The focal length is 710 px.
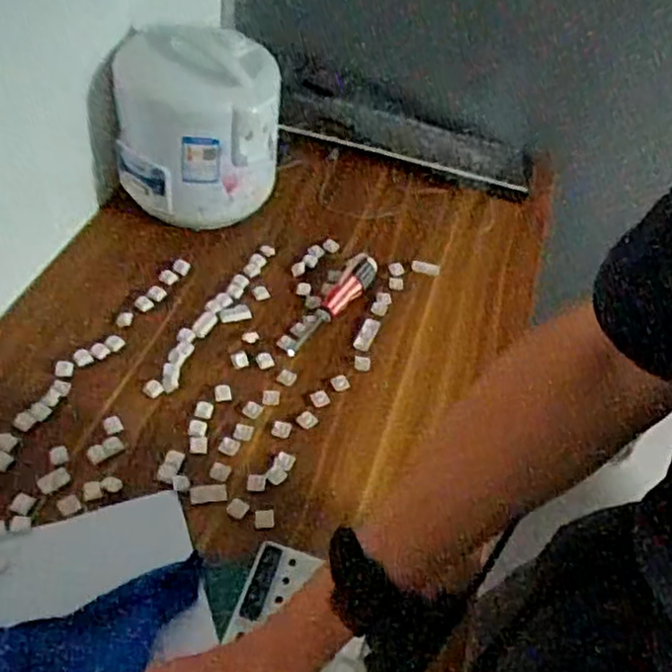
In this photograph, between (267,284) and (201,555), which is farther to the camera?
(267,284)

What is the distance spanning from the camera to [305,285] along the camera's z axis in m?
0.945

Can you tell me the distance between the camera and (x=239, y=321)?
89.6 cm

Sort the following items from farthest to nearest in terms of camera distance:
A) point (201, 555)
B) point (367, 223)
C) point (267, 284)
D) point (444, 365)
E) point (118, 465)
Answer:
point (367, 223), point (267, 284), point (444, 365), point (118, 465), point (201, 555)

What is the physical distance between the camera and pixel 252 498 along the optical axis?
72.6 centimetres

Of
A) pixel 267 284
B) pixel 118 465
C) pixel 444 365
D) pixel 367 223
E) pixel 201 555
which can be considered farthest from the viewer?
pixel 367 223

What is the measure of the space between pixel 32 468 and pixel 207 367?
0.219m

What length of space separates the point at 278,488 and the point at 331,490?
55 millimetres

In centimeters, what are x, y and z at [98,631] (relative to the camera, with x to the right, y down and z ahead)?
(-20.3, 25.3, 61.0)

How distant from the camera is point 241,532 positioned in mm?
696

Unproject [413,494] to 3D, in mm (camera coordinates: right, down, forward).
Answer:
(80, 164, 740)

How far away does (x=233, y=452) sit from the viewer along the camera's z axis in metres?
0.764

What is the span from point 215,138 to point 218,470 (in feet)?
1.448

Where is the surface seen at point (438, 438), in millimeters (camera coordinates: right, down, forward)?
(111, 111, 775)

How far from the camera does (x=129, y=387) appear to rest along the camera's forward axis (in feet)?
2.665

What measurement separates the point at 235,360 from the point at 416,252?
39.9cm

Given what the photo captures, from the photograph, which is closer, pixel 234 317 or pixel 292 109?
pixel 234 317

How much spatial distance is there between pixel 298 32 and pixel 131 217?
0.369 m

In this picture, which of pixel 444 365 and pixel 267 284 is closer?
pixel 444 365

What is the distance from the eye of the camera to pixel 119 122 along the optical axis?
95.7 centimetres

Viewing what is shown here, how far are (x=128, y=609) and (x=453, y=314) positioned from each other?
498mm

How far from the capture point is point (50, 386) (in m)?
0.804

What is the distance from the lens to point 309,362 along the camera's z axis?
0.854m
